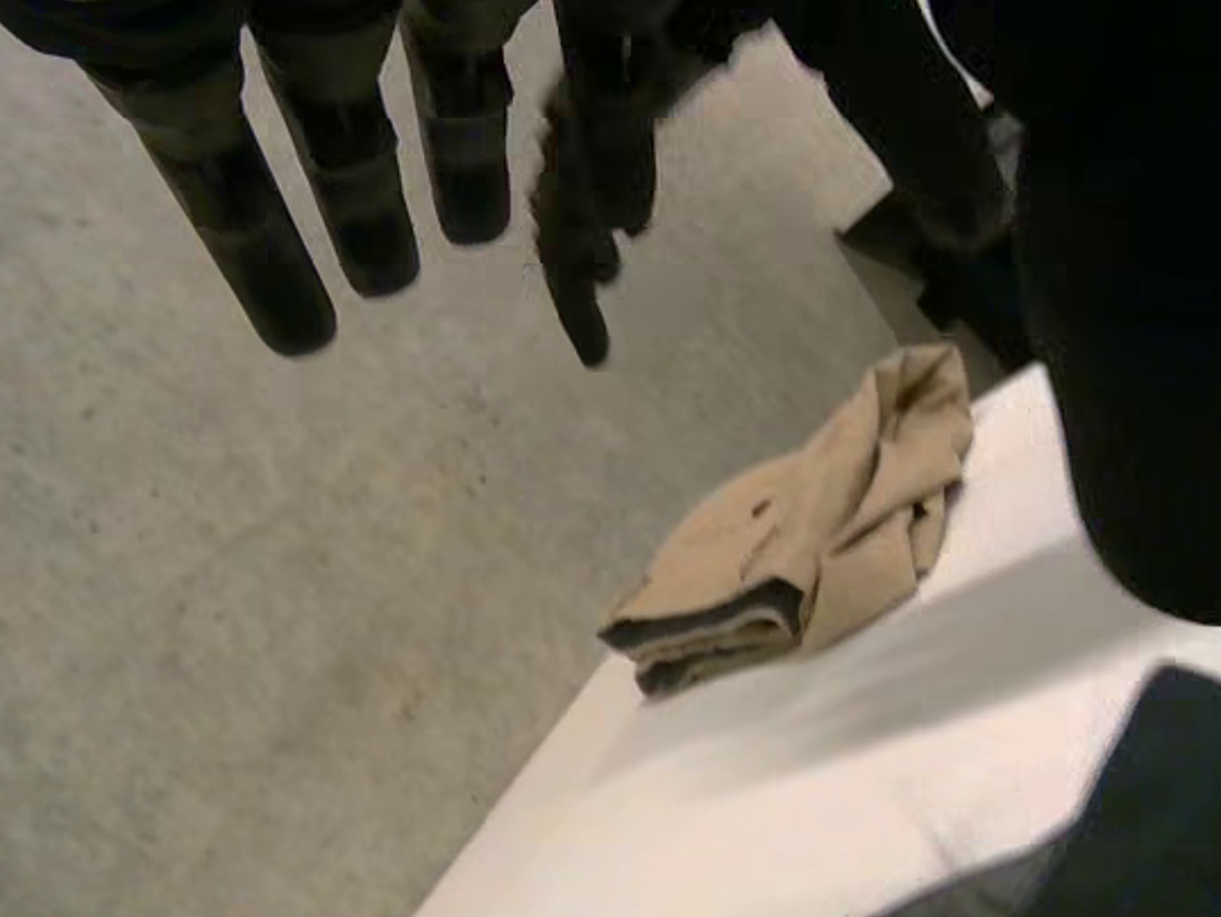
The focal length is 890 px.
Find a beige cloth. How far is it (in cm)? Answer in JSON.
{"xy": [824, 534], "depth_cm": 47.2}
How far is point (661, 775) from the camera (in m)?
0.50
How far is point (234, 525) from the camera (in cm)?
71.2
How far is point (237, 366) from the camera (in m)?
0.78
